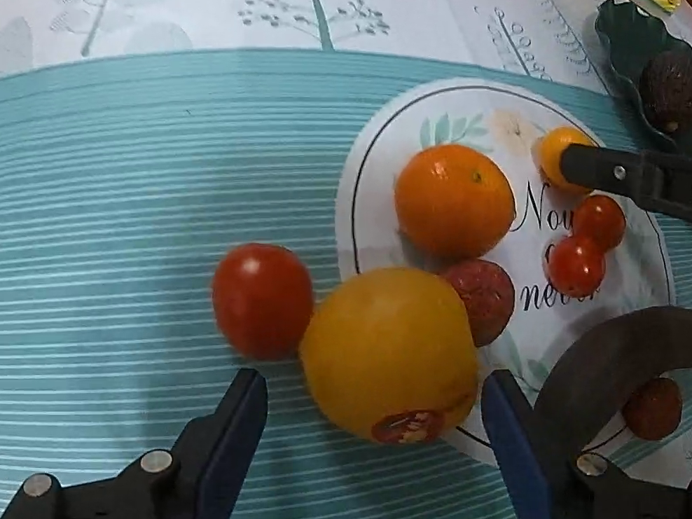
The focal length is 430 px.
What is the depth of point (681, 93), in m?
0.216
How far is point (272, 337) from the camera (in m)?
0.123
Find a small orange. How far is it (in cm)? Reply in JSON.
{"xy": [454, 201], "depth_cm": 14.4}
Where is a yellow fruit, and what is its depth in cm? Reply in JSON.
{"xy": [389, 356], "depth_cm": 9.9}
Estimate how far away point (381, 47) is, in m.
0.207
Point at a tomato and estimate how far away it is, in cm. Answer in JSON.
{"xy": [260, 286], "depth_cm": 12.1}
